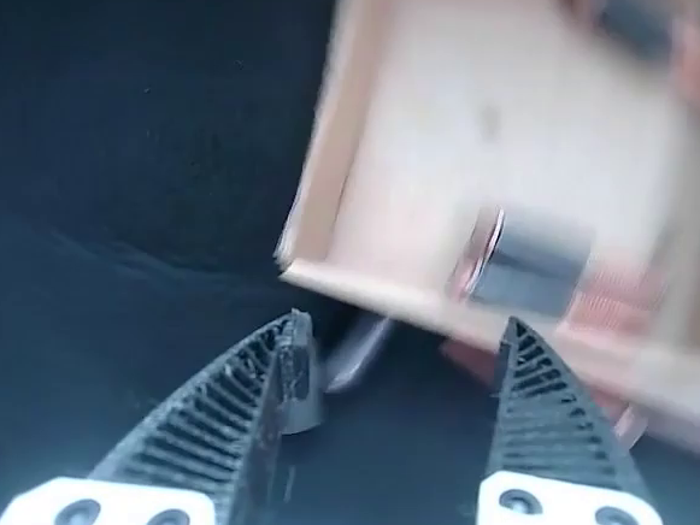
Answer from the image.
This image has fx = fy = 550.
The distance from the camera to the point at (35, 0) is 0.314 meters.
The distance from the camera to the point at (256, 473) is 0.098 meters.
In camera coordinates, the point at (166, 455) has a depth of 0.088 meters.
The picture puts the point at (483, 296) at a depth of 0.222 meters.
Of the point at (298, 369) and the point at (411, 437), the one sitting further away is the point at (411, 437).
